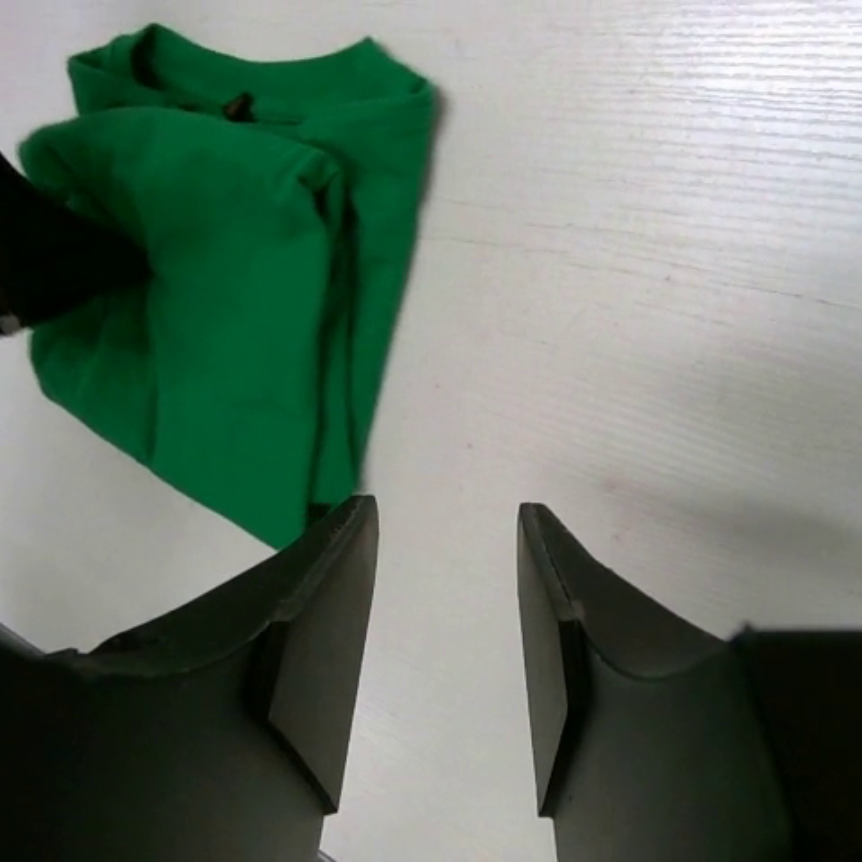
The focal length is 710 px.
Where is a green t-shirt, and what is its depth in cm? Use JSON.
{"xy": [241, 270], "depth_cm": 34.4}
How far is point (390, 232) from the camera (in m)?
0.305
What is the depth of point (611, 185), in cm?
25.6
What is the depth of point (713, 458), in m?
0.260
